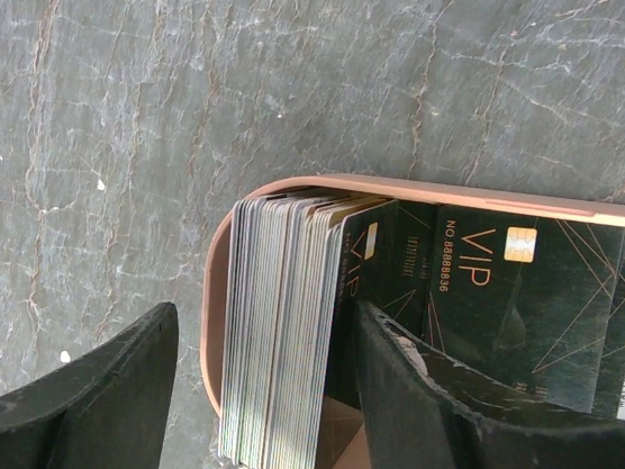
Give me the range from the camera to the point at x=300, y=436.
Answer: 0.140 metres.
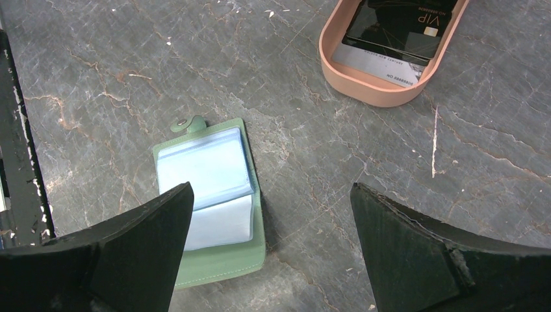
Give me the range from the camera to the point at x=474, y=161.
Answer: 0.240 metres.
